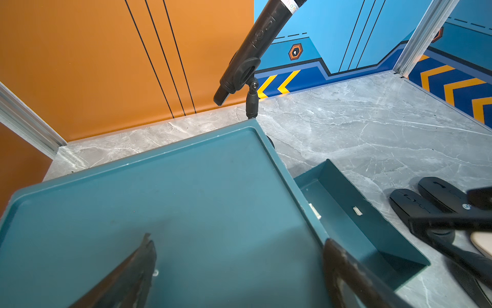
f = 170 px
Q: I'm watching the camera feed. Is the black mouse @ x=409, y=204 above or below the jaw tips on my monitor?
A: above
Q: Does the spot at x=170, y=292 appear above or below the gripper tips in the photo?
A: below
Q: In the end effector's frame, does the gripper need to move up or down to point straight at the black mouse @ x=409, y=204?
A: down
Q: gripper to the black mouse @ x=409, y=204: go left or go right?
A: right
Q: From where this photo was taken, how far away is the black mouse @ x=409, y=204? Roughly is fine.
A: 31 cm
